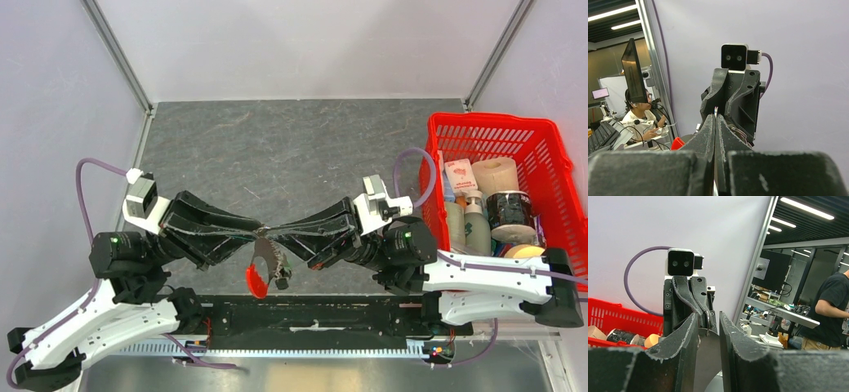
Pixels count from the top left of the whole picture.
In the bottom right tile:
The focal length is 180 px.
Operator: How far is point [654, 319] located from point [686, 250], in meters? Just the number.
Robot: 0.615
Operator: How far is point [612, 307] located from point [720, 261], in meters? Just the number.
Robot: 0.545
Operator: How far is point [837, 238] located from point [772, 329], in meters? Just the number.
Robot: 4.191
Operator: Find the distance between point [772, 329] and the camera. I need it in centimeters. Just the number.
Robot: 150.1
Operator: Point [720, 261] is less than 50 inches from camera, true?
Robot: yep
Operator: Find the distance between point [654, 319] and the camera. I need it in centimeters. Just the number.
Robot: 81.0
